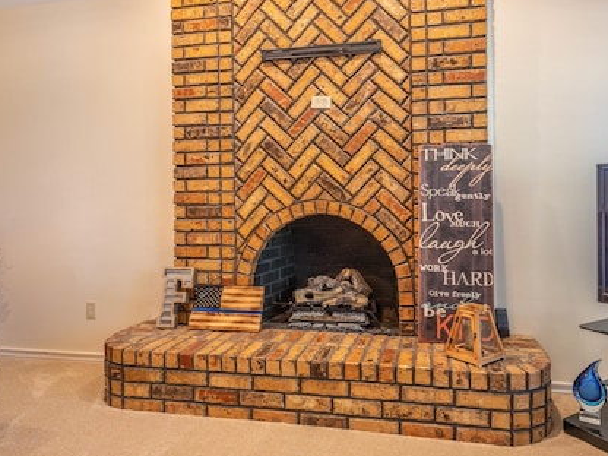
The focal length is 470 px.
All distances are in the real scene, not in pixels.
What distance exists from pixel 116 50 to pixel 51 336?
2.03m

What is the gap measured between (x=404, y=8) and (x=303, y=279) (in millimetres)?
1863

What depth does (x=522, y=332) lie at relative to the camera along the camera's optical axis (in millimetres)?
2639

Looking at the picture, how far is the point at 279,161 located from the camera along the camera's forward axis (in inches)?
114

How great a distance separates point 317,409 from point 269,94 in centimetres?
180

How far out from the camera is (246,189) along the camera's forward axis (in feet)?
9.72

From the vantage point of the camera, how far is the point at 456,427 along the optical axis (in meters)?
2.13

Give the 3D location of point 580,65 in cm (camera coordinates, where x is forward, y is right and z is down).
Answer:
(246, 153, -90)

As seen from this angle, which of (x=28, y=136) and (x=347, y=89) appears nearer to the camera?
(x=347, y=89)

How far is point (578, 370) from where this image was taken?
256cm

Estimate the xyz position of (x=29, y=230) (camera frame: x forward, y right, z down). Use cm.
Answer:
(354, -193, 1)

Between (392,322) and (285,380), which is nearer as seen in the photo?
(285,380)

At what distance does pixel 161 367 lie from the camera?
2539mm

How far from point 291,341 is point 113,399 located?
0.97m

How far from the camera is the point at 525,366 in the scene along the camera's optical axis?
83.9 inches

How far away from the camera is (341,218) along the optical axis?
3.05m

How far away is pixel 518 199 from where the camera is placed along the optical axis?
261 centimetres

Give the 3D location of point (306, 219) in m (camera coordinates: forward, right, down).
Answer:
(3.23, 0.02, -0.06)

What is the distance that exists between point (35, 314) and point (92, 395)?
1.08 m

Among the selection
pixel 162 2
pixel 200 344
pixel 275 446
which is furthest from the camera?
pixel 162 2

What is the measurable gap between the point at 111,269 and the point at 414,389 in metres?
2.20

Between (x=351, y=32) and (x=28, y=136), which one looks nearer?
(x=351, y=32)

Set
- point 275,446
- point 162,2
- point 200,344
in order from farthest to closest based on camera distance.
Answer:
point 162,2
point 200,344
point 275,446
